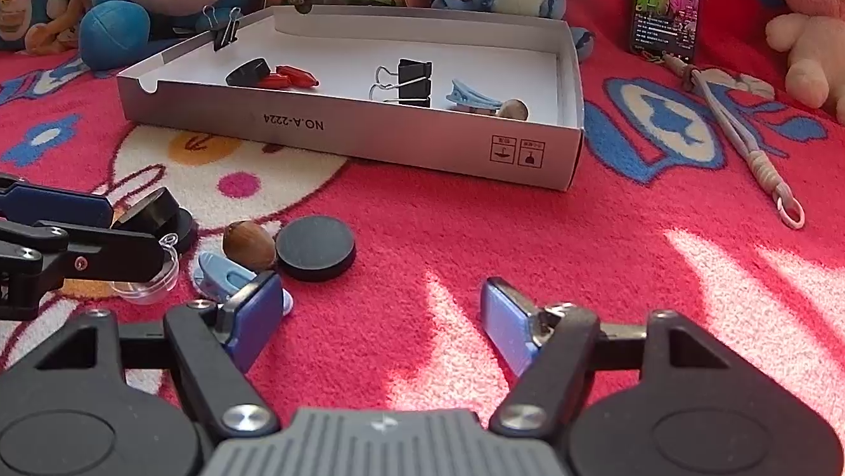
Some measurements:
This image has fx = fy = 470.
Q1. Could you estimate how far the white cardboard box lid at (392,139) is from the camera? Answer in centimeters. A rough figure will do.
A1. 24 cm

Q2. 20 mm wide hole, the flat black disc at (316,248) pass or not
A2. No

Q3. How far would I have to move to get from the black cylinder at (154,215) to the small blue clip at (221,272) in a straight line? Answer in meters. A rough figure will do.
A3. 0.05 m

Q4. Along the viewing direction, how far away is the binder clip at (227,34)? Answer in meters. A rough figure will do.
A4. 0.40 m

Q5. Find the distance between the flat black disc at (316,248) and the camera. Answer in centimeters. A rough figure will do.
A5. 19 cm

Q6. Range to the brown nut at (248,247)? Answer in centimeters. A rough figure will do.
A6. 18 cm

